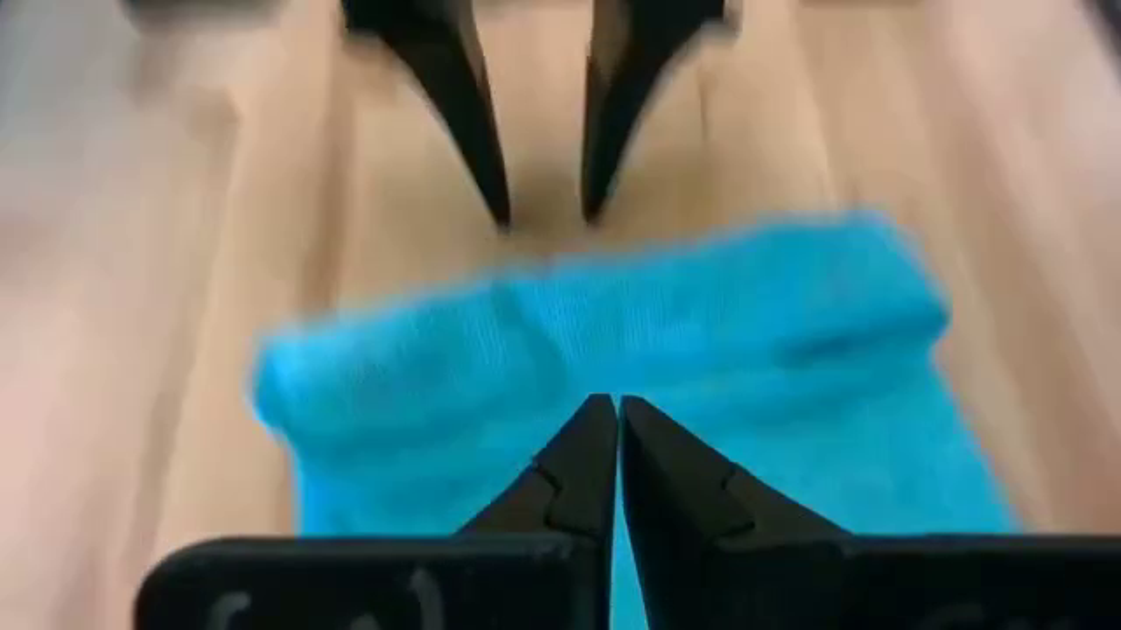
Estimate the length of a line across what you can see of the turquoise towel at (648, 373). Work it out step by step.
True size ≈ 20.8 cm
Edge pixels: (258, 375), (936, 373)
Size in the image = sqrt((936 - 258)^2 + (375 - 373)^2) = 678 px
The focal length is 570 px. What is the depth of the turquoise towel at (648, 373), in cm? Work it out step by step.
Depth = focal length * true size / size in the image = 570 * 20.8 / 678 = 17.5 cm
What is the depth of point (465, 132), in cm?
16.8
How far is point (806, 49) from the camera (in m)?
0.222
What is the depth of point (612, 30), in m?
0.157
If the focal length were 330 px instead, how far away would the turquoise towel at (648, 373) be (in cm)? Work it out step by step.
Depth = focal length * true size / size in the image = 330 * 20.8 / 678 = 10.1 cm
